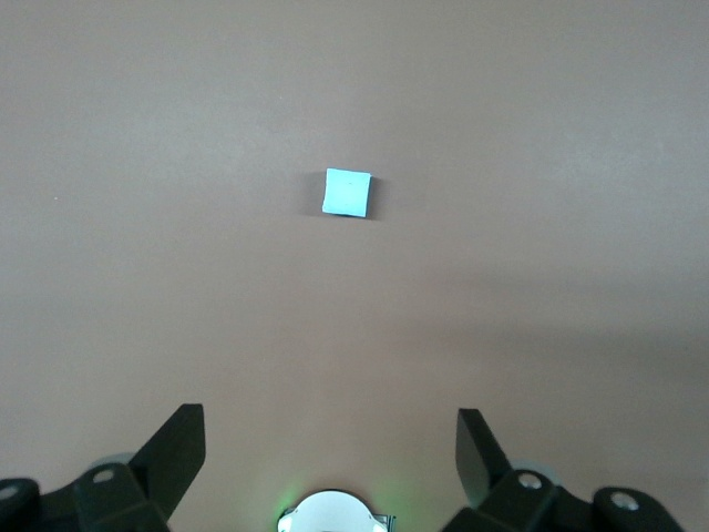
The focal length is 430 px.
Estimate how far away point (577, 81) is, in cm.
61.0
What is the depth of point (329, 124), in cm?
63.1
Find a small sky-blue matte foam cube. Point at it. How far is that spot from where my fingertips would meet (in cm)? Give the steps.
Where the fingertips would meet: at (331, 433), depth ≈ 16.4 cm
Small sky-blue matte foam cube: at (346, 187), depth ≈ 59.1 cm
Ahead = object depth − fingertip depth = 59.1 − 16.4 = 42.7 cm
Right of the fingertips ≈ -0.6 cm
Down from the fingertips ≈ -17.6 cm
Total distance = √(ahead² + right² + down²) = √(42.7² + (-0.6)² + (-17.6)²) = 46.2 cm
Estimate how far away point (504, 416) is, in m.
0.70
